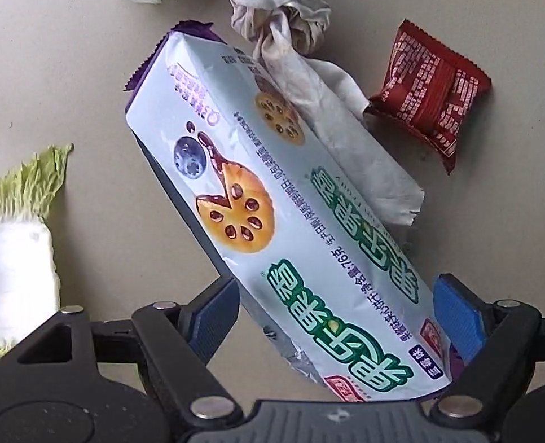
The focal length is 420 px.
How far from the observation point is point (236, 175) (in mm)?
127

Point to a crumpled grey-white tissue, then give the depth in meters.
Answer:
(285, 4), 0.161 meters

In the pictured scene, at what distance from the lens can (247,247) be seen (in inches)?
5.27

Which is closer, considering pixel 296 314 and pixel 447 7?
pixel 296 314

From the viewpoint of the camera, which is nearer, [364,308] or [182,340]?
[182,340]

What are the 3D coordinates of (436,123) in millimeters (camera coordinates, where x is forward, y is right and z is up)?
(178, 72, 43)

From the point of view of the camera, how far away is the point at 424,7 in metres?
0.191

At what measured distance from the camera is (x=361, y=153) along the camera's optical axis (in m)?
0.160

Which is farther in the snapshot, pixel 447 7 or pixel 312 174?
pixel 447 7

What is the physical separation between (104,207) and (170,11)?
106mm

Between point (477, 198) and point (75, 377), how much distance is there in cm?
19.2

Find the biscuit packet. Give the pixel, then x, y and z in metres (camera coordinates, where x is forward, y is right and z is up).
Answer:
(280, 213), at (0.125, 0.002, 0.002)

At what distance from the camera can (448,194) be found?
0.197 m

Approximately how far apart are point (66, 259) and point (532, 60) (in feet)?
0.895

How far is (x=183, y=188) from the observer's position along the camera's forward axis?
5.40 inches

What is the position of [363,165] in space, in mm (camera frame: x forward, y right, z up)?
(161, 35, 21)

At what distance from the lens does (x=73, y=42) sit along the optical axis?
8.00 inches

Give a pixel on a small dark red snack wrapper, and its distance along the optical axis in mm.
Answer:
(426,88), 175 mm

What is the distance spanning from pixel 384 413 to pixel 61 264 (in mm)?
202

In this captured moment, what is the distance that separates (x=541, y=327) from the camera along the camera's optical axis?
0.083 m
